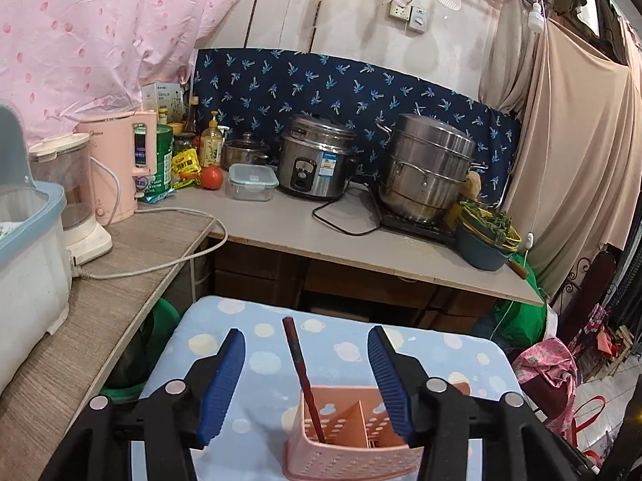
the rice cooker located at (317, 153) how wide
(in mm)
238 millimeters

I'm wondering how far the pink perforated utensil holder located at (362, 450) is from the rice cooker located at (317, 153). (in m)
0.798 meters

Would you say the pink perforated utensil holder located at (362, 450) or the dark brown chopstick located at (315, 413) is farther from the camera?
the dark brown chopstick

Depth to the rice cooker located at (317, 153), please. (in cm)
81.7 centimeters

